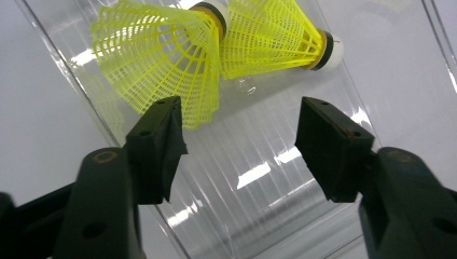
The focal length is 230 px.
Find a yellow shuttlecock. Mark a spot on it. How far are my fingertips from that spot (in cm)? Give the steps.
Where the fingertips would meet: at (238, 119), depth: about 10.8 cm
Yellow shuttlecock: at (273, 41), depth: about 12.4 cm
Ahead = object depth - fingertip depth = 12.4 - 10.8 = 1.6 cm
Right of the fingertips: about 1.9 cm
Down from the fingertips: about -4.2 cm
Total distance = sqrt(ahead^2 + right^2 + down^2) = sqrt(1.6^2 + 1.9^2 + (-4.2)^2) = 4.9 cm
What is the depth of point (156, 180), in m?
0.081
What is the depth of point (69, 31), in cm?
15.7
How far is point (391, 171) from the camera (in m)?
0.068
